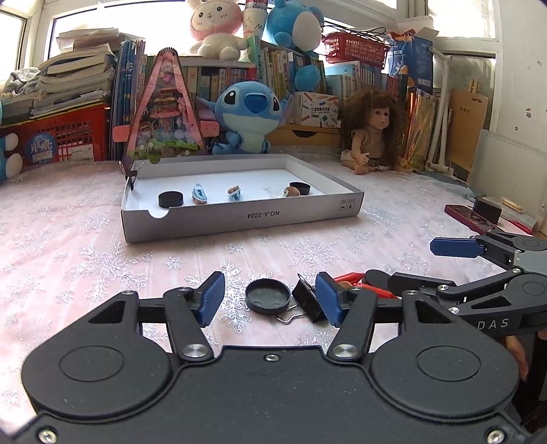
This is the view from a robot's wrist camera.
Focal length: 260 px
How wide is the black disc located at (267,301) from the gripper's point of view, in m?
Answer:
0.03 meters
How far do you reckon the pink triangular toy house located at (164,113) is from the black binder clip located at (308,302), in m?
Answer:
0.45 meters
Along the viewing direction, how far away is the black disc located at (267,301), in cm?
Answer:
18 centimeters
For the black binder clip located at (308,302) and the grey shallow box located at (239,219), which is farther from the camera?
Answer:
the grey shallow box
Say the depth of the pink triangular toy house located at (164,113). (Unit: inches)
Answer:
18 inches
